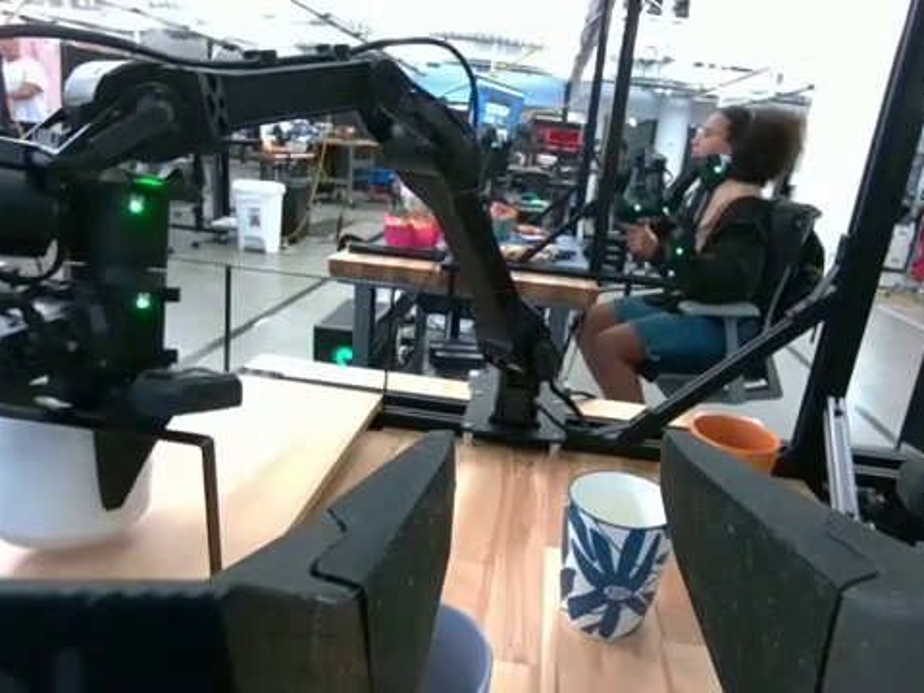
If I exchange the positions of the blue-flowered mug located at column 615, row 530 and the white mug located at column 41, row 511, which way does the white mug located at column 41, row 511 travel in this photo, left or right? right
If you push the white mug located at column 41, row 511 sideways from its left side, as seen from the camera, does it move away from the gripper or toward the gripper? toward the gripper
